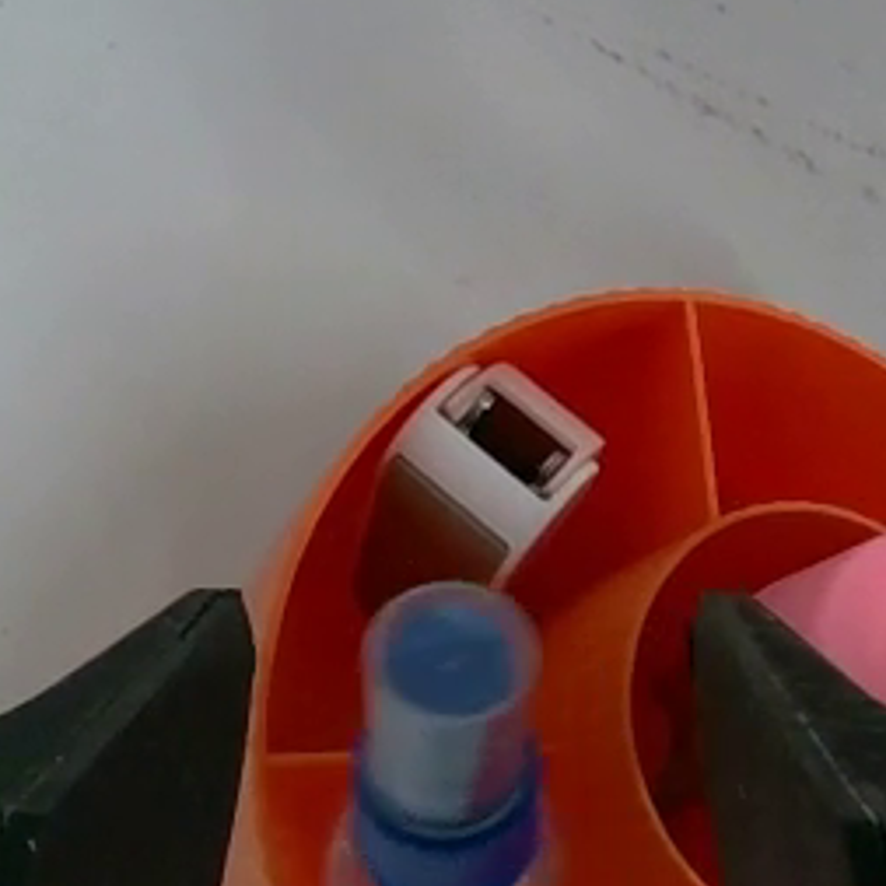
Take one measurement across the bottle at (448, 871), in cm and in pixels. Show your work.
Real size ≈ 2.8 cm
Edge pixels: (327, 871), (555, 871)
Size in the image = 555 - 327 = 228 px
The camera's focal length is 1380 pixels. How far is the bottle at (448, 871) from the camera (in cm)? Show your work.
Depth = focal length × real size / size in the image = 1380 × 2.8 / 228 = 16.9 cm
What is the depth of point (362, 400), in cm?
30.6
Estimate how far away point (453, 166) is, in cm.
33.2
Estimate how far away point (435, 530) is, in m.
0.212
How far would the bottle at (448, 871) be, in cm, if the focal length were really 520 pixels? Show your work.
Depth = focal length × real size / size in the image = 520 × 2.8 / 228 = 6.4 cm
